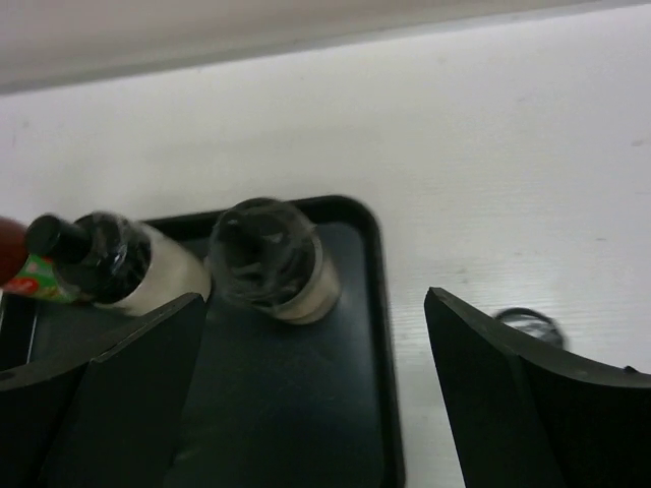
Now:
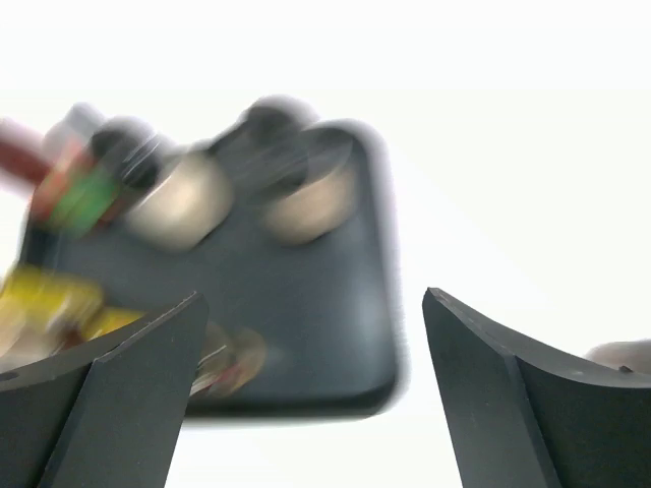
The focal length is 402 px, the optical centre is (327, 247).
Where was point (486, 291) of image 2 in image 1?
hidden
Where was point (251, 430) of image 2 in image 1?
out of view
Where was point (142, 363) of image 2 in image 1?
on the gripper
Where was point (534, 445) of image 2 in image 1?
on the gripper
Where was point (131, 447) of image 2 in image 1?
on the gripper
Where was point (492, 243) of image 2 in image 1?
hidden
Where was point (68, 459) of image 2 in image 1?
on the gripper
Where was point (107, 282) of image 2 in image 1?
hidden
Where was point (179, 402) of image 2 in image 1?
on the gripper
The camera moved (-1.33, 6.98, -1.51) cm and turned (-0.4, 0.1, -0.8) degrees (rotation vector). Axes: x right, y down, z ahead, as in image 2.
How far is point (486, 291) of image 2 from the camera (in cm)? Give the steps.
Same point in image 1: hidden, so can't triangulate
Depth by eye ≈ 30.2 cm
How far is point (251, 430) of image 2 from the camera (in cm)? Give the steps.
Same point in image 1: out of view, so can't triangulate
Depth by eye ≈ 30.1 cm
